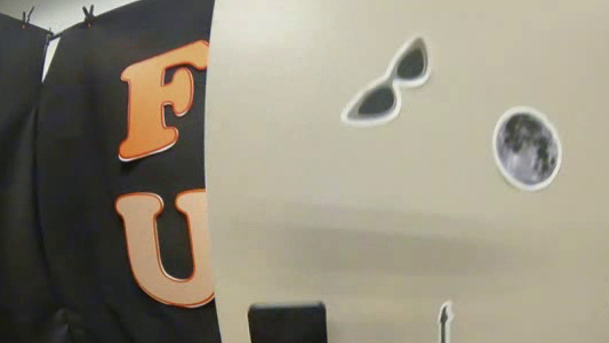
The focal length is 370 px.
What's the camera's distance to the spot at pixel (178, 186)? around 77.4 cm
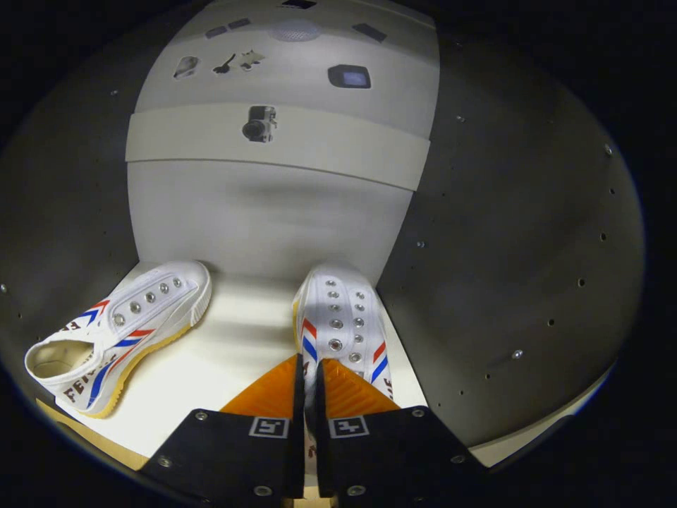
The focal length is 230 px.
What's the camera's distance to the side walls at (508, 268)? around 12.2 cm
